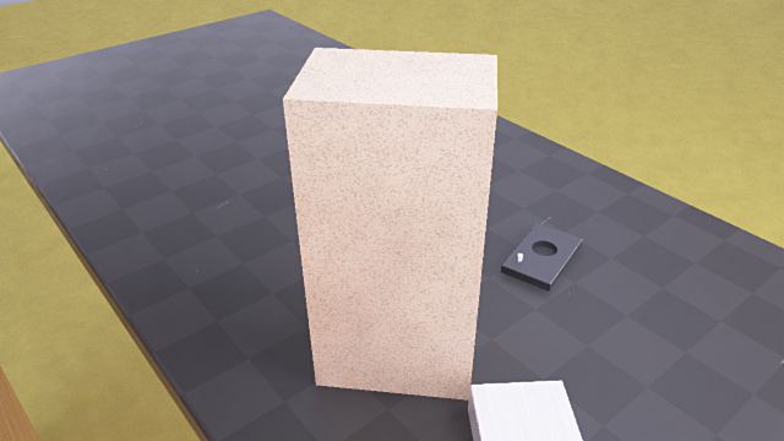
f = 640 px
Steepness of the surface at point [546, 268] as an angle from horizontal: 0°
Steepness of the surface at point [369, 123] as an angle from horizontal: 90°
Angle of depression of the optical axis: 36°
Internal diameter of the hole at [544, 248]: 3 cm
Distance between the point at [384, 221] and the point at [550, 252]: 30 cm
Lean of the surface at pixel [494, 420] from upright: 90°
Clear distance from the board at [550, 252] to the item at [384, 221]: 8 cm
